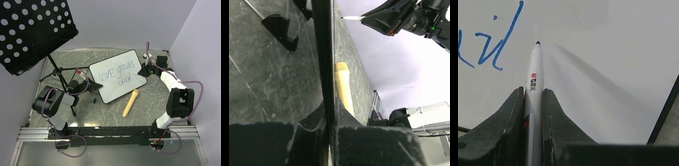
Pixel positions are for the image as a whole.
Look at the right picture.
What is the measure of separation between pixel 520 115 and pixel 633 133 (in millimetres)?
146

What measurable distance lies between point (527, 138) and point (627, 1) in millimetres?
122

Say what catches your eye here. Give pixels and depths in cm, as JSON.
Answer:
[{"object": "slim white marker pen", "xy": [534, 79], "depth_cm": 14.8}]

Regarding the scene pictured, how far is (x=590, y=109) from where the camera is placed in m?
0.23

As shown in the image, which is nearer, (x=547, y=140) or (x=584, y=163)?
(x=584, y=163)

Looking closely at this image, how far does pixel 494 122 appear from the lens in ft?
0.32

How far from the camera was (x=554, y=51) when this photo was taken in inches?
8.27

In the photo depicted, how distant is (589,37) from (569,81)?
0.04 metres

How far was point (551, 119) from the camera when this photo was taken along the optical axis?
0.10 m

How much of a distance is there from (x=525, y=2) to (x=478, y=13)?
39 mm

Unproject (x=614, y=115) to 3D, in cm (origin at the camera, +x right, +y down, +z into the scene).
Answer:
(3.8, 2.7, 23.5)

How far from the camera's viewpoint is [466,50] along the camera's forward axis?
21.6 centimetres

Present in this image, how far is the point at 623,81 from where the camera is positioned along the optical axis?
0.22 metres

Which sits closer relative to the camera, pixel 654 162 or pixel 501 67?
pixel 654 162

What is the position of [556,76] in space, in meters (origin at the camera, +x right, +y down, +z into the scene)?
(-0.010, -0.005, 0.221)

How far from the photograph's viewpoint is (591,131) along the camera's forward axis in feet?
0.80

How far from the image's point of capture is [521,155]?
0.11 meters

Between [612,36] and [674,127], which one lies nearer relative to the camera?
[612,36]
